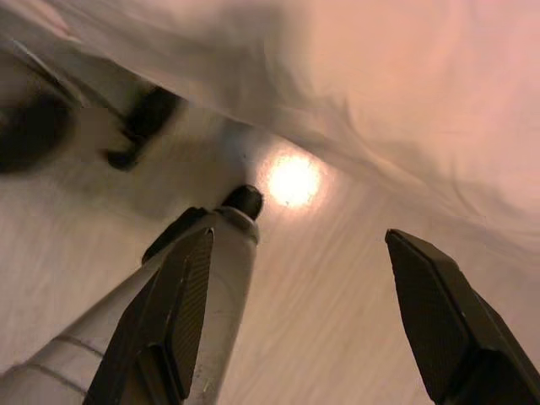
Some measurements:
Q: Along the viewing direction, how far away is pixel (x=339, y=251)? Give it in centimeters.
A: 63.1 cm
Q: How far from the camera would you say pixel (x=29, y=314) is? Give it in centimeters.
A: 65.1 cm
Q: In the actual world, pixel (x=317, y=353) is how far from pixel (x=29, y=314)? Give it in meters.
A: 0.555 m
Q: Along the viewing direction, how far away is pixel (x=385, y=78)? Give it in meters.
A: 0.189 m
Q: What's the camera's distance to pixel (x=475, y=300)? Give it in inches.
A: 3.0 in
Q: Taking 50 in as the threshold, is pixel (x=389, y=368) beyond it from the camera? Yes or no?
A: No
